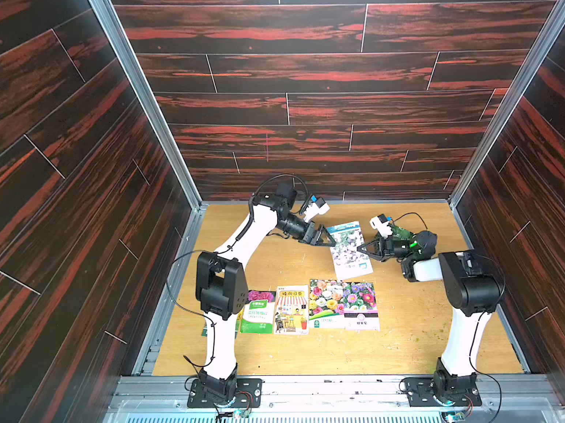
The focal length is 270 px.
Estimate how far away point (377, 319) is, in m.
0.885
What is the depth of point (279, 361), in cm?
81.6
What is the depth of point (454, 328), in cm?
61.5
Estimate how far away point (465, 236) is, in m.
1.170
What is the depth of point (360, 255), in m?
0.835
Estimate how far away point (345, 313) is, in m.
0.901
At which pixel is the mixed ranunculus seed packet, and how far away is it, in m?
(326, 311), 0.908 m
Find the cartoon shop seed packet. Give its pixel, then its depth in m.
(291, 311), 0.900 m
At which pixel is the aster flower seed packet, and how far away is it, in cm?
(360, 298), 93.7 cm
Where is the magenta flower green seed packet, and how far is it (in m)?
(257, 315), 0.893 m
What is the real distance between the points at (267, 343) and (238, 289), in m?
0.390
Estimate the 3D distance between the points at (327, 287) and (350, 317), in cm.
12.8
